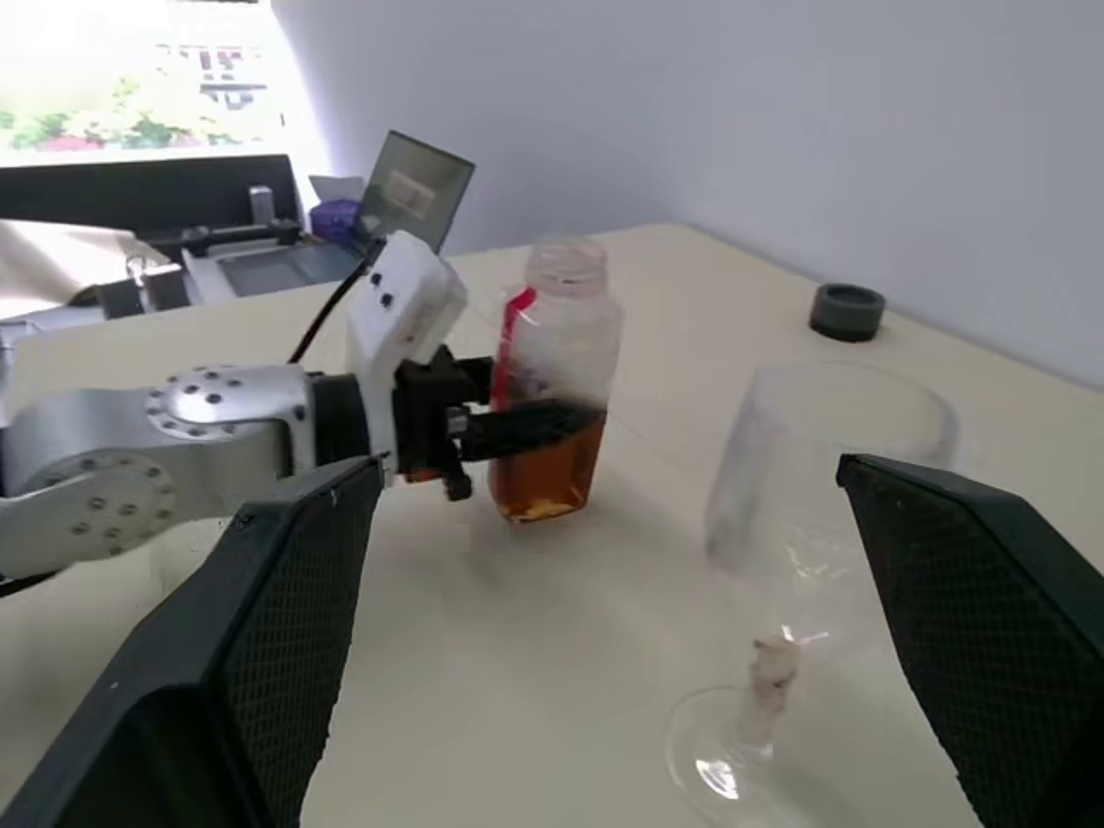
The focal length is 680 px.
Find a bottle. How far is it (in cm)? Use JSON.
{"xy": [561, 323], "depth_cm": 31.1}
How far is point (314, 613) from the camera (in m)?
0.075
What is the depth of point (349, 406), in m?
0.290
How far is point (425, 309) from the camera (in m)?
0.265
